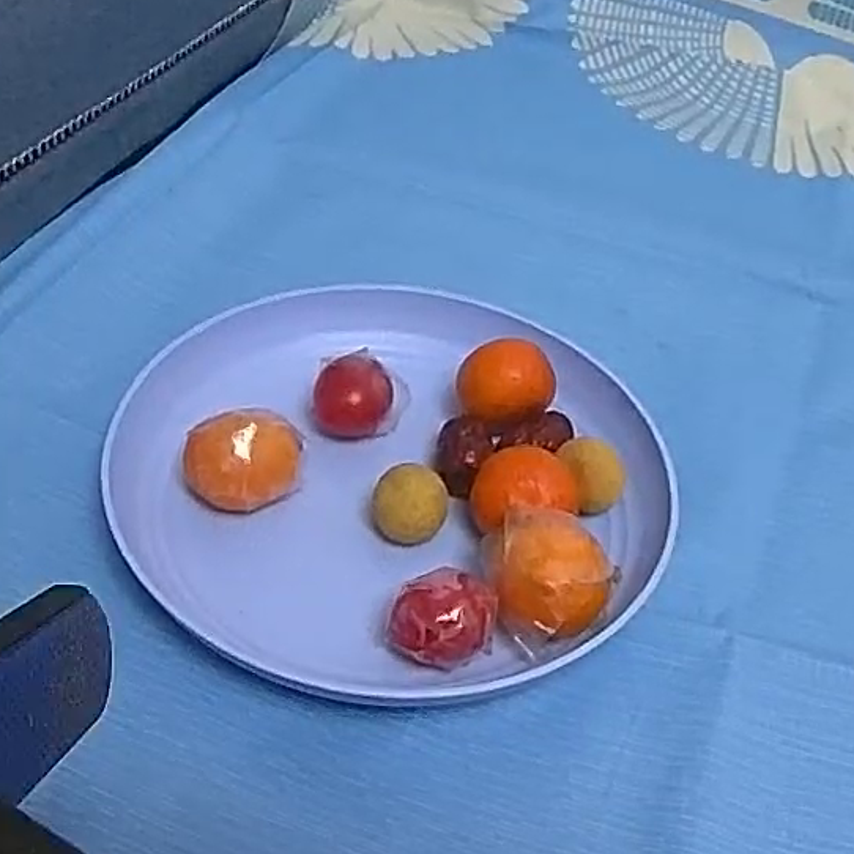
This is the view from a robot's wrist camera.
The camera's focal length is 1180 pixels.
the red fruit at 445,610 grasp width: 3 cm
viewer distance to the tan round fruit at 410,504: 39 cm
